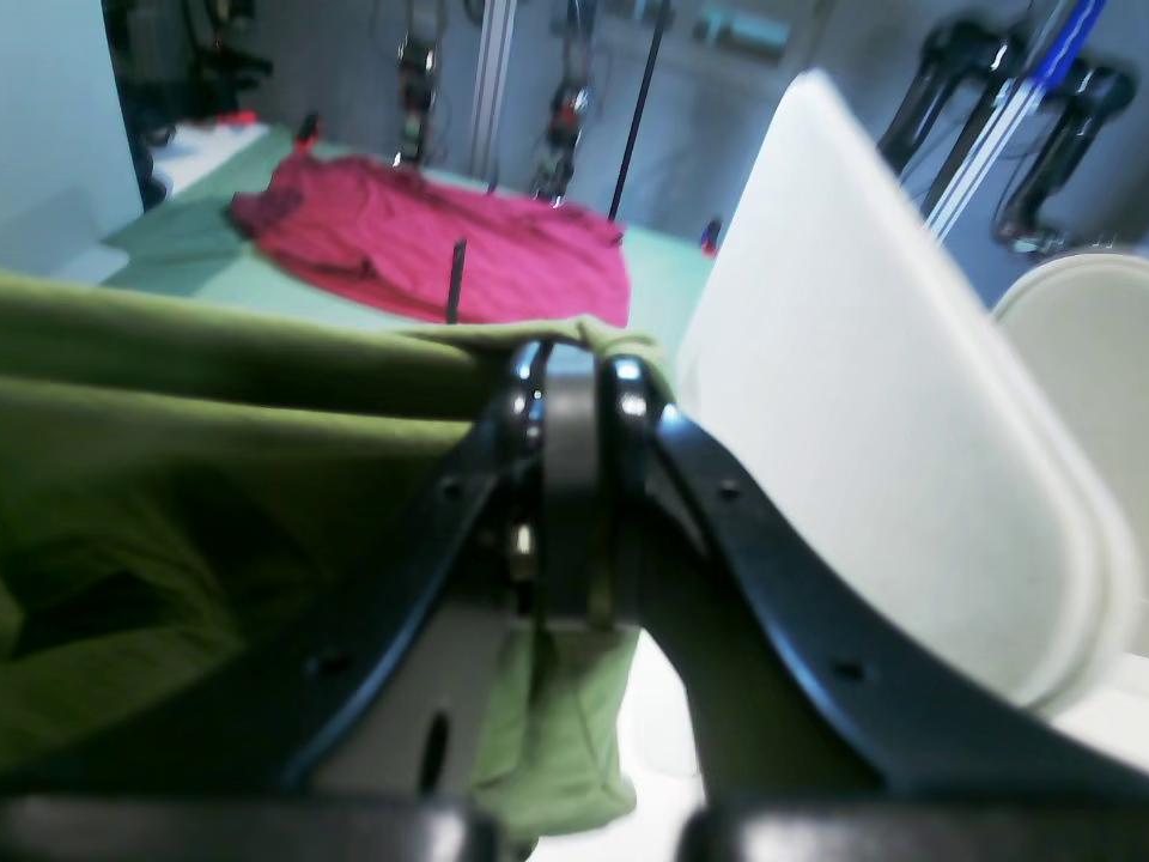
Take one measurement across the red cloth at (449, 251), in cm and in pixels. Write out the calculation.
Physical size: about 70.3 cm
Edges: (234, 203), (629, 292)
Size in the image = sqrt((629 - 234)^2 + (292 - 203)^2) = 405 px
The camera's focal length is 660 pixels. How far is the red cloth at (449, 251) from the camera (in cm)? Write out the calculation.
Depth = focal length * physical size / size in the image = 660 * 70.3 / 405 = 114.6 cm
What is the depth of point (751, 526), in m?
0.075
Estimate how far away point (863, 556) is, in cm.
44.5
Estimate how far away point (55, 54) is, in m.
0.799
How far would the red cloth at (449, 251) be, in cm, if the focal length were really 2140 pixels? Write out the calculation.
Depth = focal length * physical size / size in the image = 2140 * 70.3 / 405 = 371.5 cm
